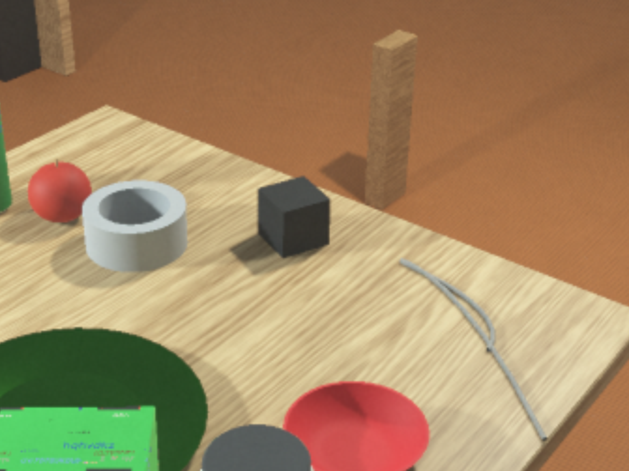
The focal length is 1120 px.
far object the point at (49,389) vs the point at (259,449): The point at (49,389)
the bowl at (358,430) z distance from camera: 96.0 cm
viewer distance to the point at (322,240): 120.6 cm
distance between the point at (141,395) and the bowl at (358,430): 19.5 cm
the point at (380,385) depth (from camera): 97.4 cm
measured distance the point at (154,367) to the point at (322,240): 27.3 cm
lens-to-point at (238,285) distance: 114.6 cm
